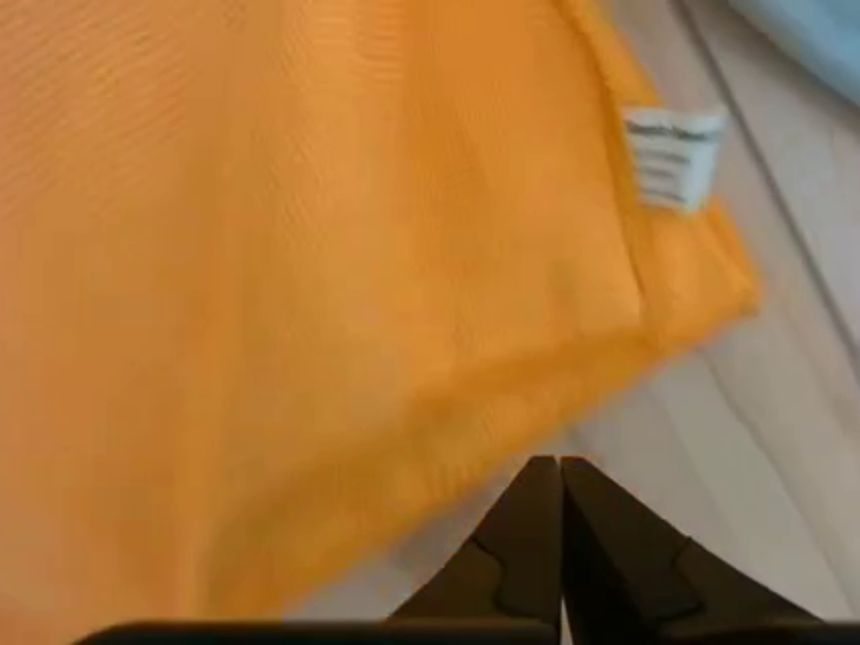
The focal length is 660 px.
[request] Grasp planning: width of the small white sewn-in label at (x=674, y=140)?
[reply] It's about 1.8 cm across.
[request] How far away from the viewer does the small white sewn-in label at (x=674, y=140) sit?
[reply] Around 14.6 cm.
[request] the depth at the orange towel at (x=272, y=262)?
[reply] It's 13.1 cm away.
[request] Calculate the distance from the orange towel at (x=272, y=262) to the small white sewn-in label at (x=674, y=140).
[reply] Somewhere around 9.0 cm.
